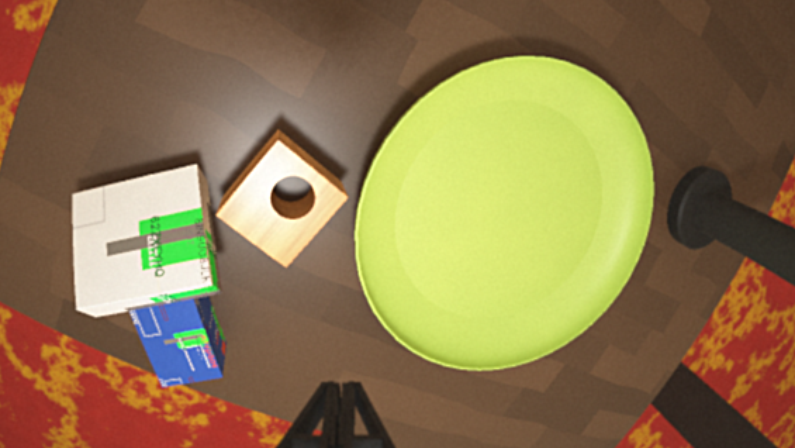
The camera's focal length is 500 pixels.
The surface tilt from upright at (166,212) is 50 degrees.
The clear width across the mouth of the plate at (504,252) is 27 cm.
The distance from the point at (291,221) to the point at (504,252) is 19 cm.
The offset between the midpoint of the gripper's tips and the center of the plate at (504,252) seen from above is 18 cm.
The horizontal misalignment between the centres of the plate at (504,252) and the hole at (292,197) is 18 cm.
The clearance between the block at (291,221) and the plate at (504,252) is 1 cm.
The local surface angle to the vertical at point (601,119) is 61 degrees.
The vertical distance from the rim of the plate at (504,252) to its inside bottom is 3 cm.
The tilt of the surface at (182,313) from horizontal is 0 degrees.
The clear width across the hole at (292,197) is 3 cm.
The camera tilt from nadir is 24 degrees.
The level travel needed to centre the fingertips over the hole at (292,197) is 1 cm.
